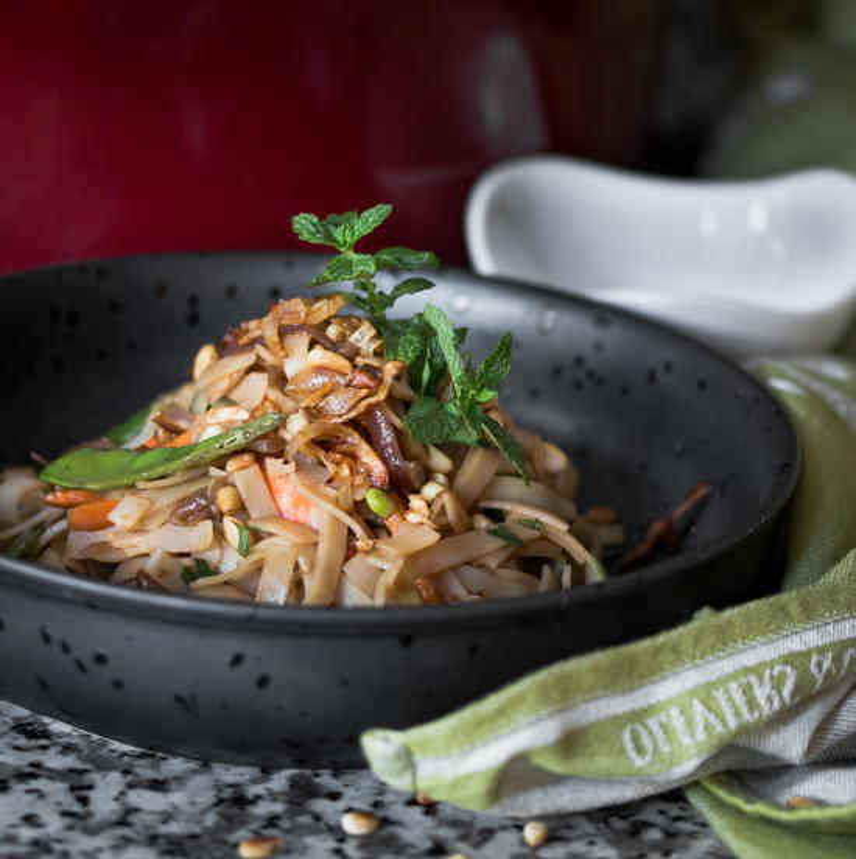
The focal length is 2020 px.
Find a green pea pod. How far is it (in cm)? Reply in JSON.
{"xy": [147, 459], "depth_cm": 54.6}
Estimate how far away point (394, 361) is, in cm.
55.2
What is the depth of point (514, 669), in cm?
48.0
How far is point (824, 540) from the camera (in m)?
0.568
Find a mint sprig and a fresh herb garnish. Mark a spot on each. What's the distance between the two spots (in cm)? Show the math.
Mint sprig: pixel (466, 397), depth ≈ 53.9 cm
Fresh herb garnish: pixel (416, 335), depth ≈ 55.7 cm
Gap in the image plane ≈ 2.2 cm
Depth gap = 55.7 − 53.9 = 1.8 cm
Distance = √(gap in the image plane² + depth gap²) = √(2.2² + 1.8²) = 2.8 cm
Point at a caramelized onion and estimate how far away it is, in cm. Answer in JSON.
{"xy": [392, 450], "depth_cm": 54.5}
